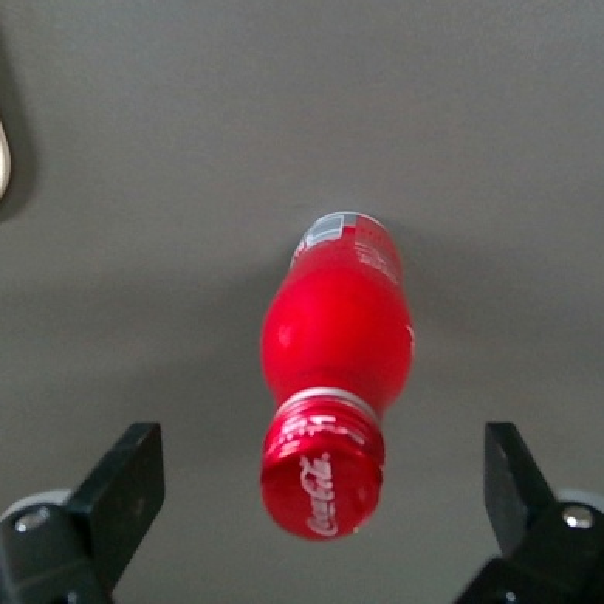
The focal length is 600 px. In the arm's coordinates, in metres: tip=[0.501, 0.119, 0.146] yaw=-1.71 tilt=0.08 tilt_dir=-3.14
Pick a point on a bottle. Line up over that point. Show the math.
Bottle: at (338, 326)
Going straight down, the gripper lands at: (316, 438)
Offset right in the picture: about 0.007 m
Offset up in the picture: about 0.024 m
Picture right, in the arm's axes = (cos(yaw), sin(yaw)) = (cos(-1.71), sin(-1.71)) = (-0.139, -0.990)
Picture up, in the arm's axes = (-sin(yaw), cos(yaw)) = (0.990, -0.139)
Move = offset right * picture right + offset up * picture up = 0.007 * (-0.139, -0.990) + 0.024 * (0.990, -0.139) = (0.023, -0.010) m
Target = tip + move = (0.501, 0.119) + (0.023, -0.010) = (0.524, 0.109) m
Distance to move = sqrt(0.023^2 + (-0.010)^2) = 0.025 m
Lined up before the move (within 0.02 m)? 0.025 >= 0.02, so no
